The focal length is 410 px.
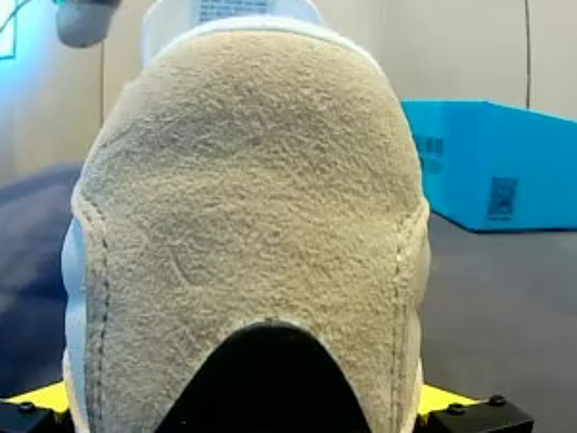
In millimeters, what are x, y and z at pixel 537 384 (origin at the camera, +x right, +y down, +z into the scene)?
(125, 79, 159)

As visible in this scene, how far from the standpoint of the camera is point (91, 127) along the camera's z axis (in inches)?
71.72

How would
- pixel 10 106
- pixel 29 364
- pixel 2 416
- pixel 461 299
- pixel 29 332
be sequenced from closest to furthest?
1. pixel 2 416
2. pixel 29 364
3. pixel 29 332
4. pixel 461 299
5. pixel 10 106

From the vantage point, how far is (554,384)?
156mm

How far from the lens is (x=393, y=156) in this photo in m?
0.077

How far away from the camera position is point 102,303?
6.3 cm

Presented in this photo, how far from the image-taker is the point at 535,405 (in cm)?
14.4

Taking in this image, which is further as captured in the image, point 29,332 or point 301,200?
point 29,332

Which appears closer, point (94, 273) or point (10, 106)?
point (94, 273)

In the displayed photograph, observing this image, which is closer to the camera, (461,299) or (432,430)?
(432,430)

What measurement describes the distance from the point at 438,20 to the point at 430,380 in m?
1.967

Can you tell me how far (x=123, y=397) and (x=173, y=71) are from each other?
5.8cm

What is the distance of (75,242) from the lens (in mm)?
67

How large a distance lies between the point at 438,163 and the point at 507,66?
1.698m

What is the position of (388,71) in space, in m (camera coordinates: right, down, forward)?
(0.487, -0.689, 1.807)

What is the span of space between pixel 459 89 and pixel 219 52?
6.586 feet

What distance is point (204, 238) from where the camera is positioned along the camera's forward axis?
2.56 inches

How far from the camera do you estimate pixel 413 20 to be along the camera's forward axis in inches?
67.69

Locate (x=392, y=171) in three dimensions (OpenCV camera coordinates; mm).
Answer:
(20, -9, 77)

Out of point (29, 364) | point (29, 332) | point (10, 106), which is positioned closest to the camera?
point (29, 364)

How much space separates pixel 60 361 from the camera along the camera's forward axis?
6.22 inches

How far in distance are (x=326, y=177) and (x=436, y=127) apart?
45.8 centimetres

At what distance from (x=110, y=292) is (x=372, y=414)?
0.052 metres
